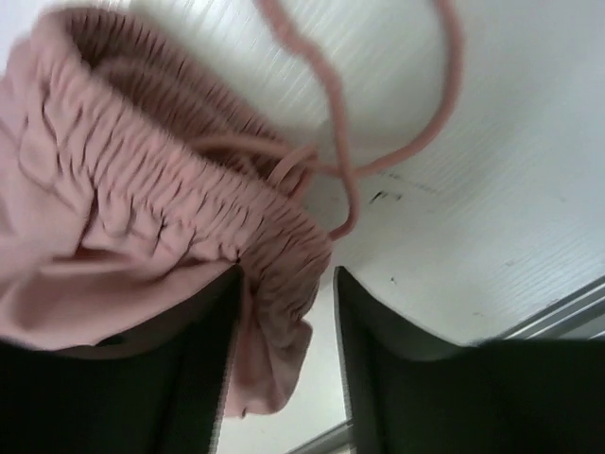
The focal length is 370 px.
gripper advance needed to reach the drawstring at (282, 26) - 6.1 centimeters
